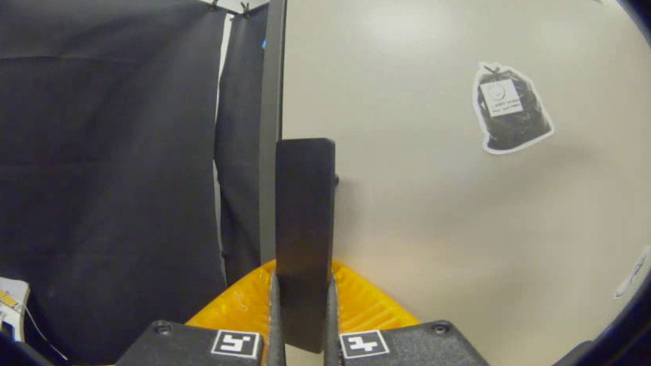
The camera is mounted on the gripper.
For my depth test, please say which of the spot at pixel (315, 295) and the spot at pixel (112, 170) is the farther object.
The spot at pixel (112, 170) lies farther out.

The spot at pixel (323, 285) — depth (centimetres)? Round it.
It's 11 centimeters away.

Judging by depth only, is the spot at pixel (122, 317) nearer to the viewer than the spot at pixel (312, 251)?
No.

